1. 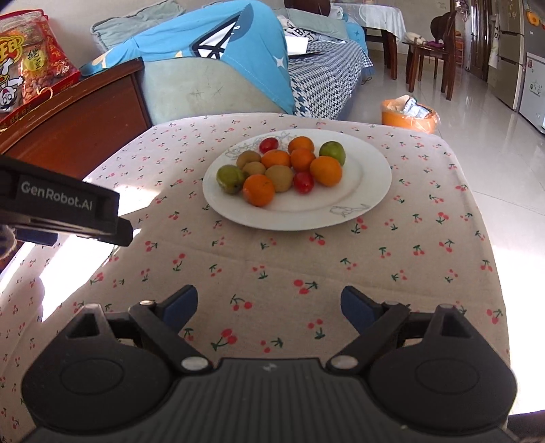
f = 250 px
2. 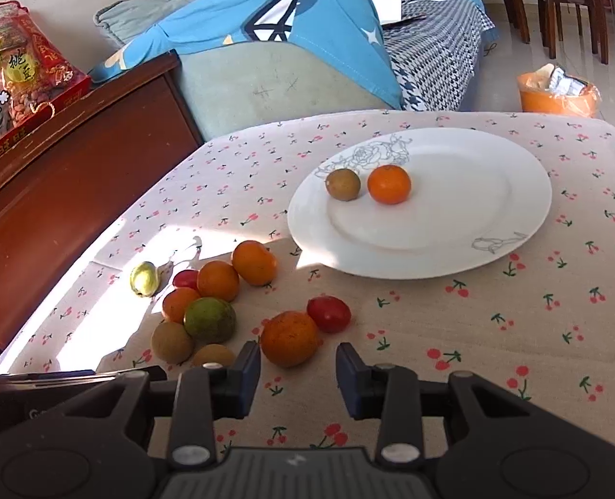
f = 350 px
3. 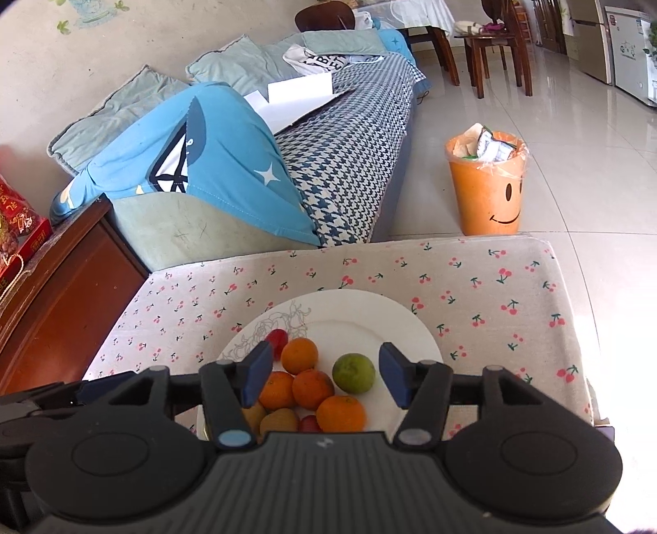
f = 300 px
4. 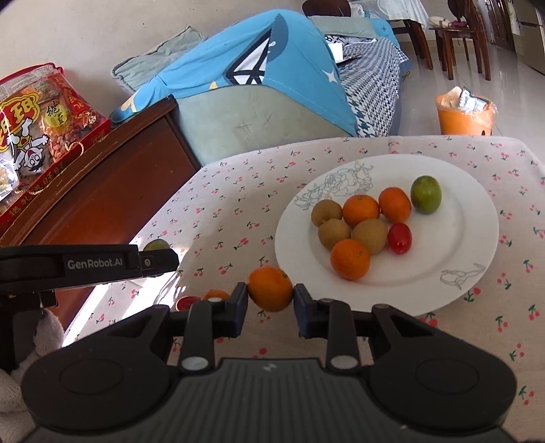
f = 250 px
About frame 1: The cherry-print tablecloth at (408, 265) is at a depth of 7.0in.
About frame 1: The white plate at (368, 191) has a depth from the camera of 9.0in.
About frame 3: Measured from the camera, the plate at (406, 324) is 9.2in away.
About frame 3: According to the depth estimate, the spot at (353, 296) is 10.9in from the camera.
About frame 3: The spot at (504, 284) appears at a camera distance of 9.3in.
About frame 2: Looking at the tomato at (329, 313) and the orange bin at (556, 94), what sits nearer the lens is the tomato.
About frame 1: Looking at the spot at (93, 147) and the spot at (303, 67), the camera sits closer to the spot at (93, 147).
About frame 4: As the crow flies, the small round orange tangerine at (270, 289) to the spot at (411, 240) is 4.6in.
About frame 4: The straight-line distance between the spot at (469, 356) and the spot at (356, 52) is 50.2in.
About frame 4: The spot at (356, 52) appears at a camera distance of 36.2in.
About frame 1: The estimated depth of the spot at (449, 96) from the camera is 57.4in.
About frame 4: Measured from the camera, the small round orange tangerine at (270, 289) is 5.3in away.
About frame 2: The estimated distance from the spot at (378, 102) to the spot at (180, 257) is 11.7in.
